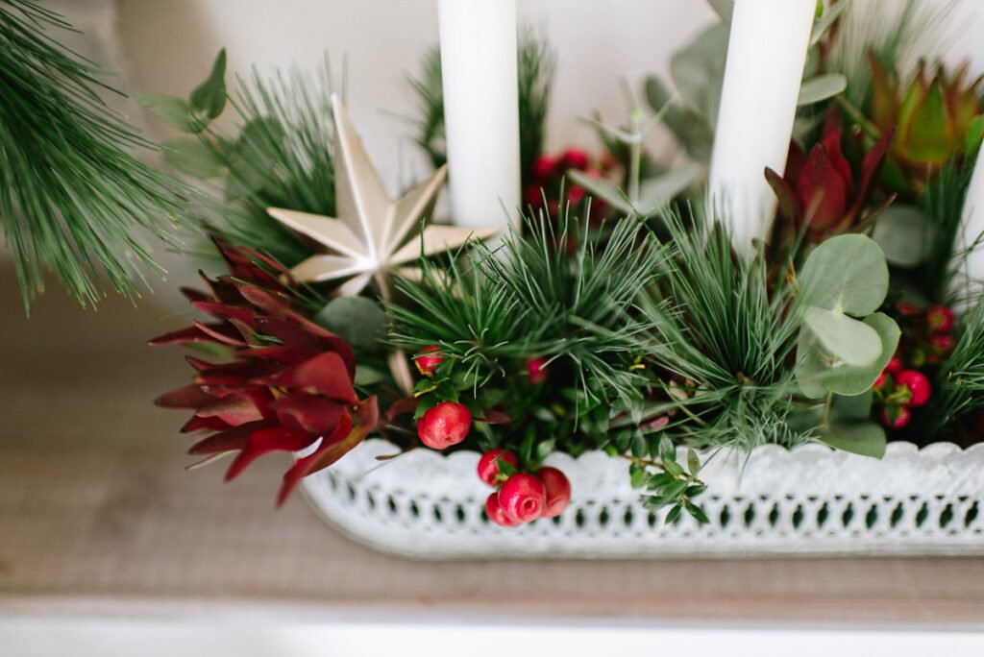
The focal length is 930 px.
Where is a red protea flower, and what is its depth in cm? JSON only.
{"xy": [269, 376], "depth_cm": 27.0}
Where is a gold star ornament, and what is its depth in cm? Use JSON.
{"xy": [369, 221], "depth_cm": 31.5}
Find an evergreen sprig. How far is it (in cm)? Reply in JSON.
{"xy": [722, 342], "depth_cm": 29.1}
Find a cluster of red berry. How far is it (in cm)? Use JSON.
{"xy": [495, 463], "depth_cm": 29.8}
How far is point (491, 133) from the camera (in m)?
0.300
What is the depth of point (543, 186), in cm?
38.1
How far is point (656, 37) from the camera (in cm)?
39.5
